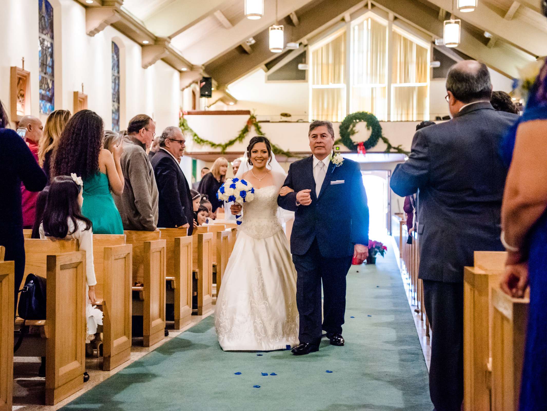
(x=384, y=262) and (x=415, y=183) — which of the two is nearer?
(x=415, y=183)

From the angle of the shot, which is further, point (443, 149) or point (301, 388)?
point (301, 388)

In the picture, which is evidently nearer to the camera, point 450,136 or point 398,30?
point 450,136

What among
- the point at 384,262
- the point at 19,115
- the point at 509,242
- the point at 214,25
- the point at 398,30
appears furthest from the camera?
the point at 398,30

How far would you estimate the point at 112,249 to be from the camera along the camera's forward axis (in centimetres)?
400

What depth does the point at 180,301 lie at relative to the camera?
18.3 feet

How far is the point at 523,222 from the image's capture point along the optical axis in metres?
1.46

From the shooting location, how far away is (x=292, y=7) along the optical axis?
56.7 feet

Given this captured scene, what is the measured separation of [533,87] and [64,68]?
32.8 ft

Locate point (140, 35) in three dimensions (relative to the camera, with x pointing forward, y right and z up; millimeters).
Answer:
(13274, -2847, 3633)

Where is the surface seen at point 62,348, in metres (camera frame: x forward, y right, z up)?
(3.40, -1.16, -0.78)

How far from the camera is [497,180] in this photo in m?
2.82

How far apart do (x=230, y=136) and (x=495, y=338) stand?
1658 cm

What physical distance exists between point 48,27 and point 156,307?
6.83 metres

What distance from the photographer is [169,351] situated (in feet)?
15.3

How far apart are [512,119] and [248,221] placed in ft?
8.71

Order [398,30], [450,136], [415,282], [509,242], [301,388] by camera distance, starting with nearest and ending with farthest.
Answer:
1. [509,242]
2. [450,136]
3. [301,388]
4. [415,282]
5. [398,30]

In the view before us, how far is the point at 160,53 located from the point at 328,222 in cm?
1064

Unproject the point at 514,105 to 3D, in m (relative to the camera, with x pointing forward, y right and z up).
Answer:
(4.03, 1.55, 0.64)

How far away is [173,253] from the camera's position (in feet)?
18.3

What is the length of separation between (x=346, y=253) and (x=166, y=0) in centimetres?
1052

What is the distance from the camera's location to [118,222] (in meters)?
4.57

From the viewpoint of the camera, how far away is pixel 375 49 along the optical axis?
22.5 meters
